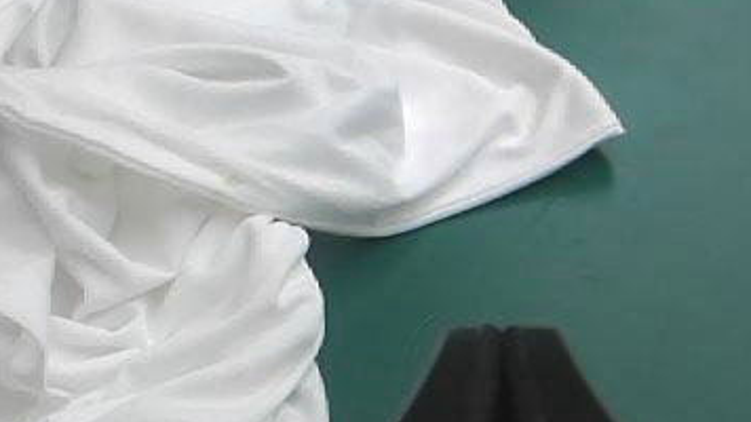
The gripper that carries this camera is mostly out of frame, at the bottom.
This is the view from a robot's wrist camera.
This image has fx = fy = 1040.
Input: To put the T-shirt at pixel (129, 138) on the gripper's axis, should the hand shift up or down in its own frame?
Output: Move the gripper down.
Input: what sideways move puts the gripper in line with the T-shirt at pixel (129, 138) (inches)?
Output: About 4.9 inches to the left.
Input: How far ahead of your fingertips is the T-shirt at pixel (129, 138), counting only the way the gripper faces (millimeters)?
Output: 231 millimeters more.
